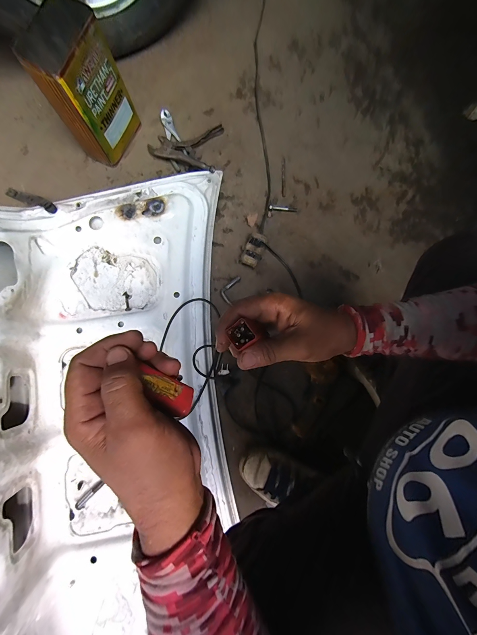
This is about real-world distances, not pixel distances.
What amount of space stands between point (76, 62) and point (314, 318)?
2.333 feet

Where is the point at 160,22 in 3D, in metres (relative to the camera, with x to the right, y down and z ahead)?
(-0.243, -0.915, 0.787)

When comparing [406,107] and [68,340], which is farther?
[406,107]

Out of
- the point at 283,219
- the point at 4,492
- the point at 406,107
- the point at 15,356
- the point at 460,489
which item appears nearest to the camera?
the point at 460,489

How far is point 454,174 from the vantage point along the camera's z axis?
758mm

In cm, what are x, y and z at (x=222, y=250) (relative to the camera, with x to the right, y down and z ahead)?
(-4.2, -18.4, 69.3)

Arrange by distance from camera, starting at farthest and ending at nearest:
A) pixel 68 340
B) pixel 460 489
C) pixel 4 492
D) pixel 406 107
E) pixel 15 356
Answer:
pixel 406 107, pixel 68 340, pixel 15 356, pixel 4 492, pixel 460 489

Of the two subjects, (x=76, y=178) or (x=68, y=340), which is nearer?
(x=68, y=340)

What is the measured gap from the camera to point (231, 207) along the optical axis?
0.72 meters

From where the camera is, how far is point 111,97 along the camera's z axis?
2.067 feet

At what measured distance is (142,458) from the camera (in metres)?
0.15

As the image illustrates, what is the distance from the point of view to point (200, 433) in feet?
2.04

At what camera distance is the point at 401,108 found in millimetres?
801

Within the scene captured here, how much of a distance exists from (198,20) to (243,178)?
63.0 centimetres

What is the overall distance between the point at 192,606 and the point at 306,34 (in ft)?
4.36

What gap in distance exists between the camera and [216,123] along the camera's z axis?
777 millimetres

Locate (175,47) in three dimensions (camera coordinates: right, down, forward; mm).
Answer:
(-210, -893, 841)

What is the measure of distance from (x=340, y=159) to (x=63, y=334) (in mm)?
907

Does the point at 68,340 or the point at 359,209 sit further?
the point at 359,209

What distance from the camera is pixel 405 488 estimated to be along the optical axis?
245 mm

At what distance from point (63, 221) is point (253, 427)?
703 mm

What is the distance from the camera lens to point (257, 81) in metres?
0.81

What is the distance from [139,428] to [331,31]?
1248 mm
